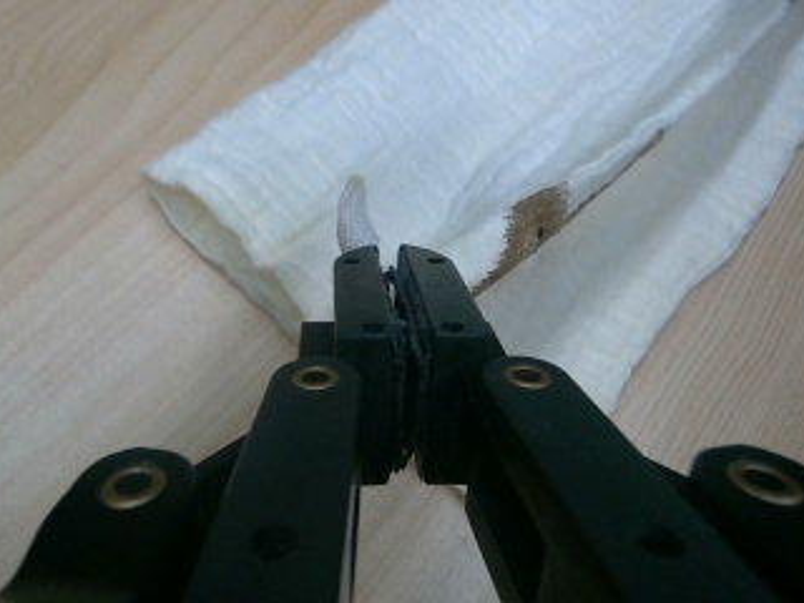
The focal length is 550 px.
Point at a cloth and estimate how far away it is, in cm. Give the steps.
Position in the image: (566, 134)
Endpoints: (162, 204), (765, 204)
Span in the image = 765 - 162 = 603 px
Real span ≈ 20.8 cm
Distance = focal length × real span / span in the image = 550 × 20.8 / 603 = 19.0 cm
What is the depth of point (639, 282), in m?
0.174
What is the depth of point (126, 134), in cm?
17.5
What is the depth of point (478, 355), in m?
0.084
